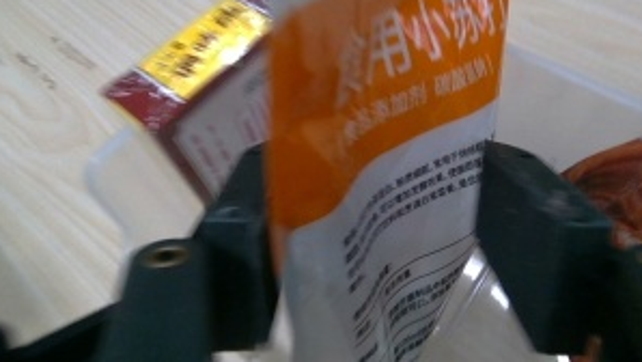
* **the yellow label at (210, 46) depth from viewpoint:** 13.2 centimeters
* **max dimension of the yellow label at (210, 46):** 3.5 centimeters
